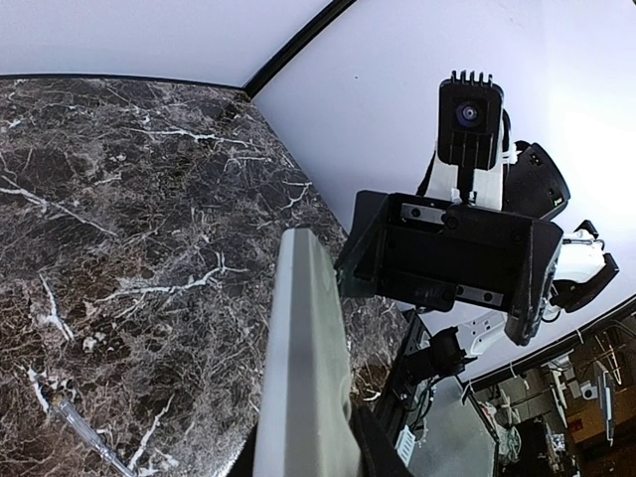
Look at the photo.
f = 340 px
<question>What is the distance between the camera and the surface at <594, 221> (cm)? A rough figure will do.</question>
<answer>59 cm.</answer>
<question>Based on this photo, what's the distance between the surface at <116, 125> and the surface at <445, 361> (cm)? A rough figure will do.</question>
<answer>About 68 cm.</answer>
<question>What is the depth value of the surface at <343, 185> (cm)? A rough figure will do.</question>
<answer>Maybe 84 cm.</answer>
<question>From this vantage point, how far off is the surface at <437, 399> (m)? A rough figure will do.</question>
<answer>0.69 m.</answer>
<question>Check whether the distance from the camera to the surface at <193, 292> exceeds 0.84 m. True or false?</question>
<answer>false</answer>
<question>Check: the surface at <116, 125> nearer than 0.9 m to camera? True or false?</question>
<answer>true</answer>
